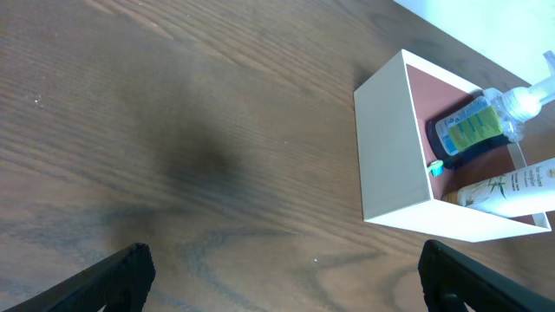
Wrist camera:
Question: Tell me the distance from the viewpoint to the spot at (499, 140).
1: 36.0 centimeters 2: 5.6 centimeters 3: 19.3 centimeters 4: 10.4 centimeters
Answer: 1: 36.0 centimeters

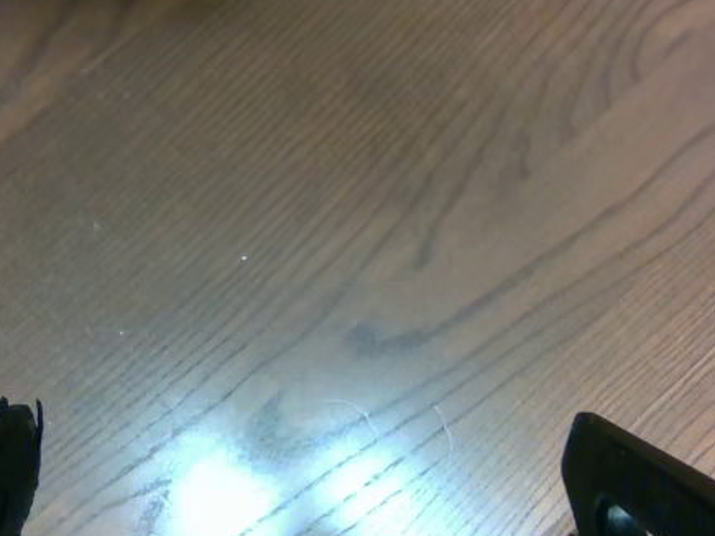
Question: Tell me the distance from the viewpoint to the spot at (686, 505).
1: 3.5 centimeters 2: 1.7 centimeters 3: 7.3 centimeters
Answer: 3: 7.3 centimeters

